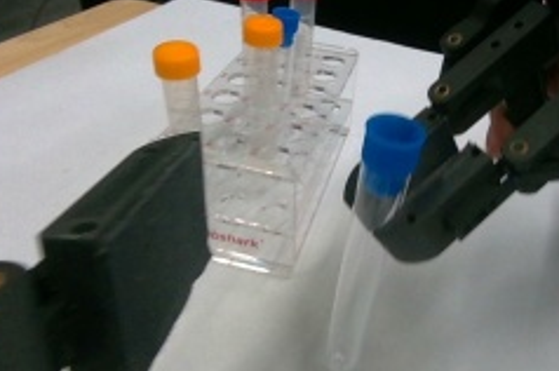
Question: In the picture, would the blue-capped test tube at (395, 135) be moved right or left to get to the orange cap at (174, 55)?
Answer: Left.

Question: Does the blue-capped test tube at (395, 135) lie closer to the camera than the orange cap at (174, 55), or farther from it?
Answer: Closer.

Question: Taking the blue-capped test tube at (395, 135) as the starting point, is the orange cap at (174, 55) up or down in the frame?
Answer: Up.

Question: Is the 4.2 cm finger gap too small to fit the orange cap at (174, 55)? (yes/no)
Answer: No.

